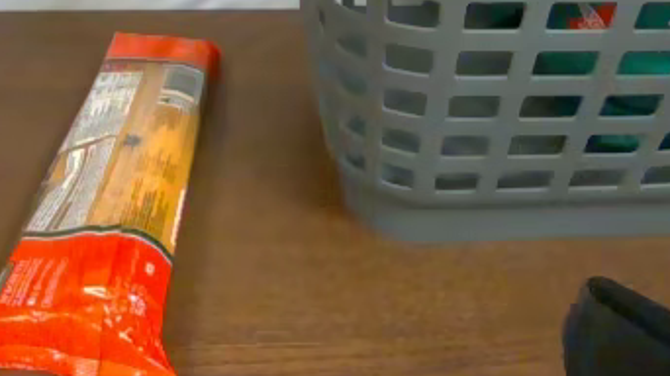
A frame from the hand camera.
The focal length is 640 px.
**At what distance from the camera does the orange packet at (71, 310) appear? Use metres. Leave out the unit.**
0.264

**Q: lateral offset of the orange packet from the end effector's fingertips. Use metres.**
left by 0.077

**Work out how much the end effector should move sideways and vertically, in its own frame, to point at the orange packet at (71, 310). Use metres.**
left by 0.077, then down by 0.125

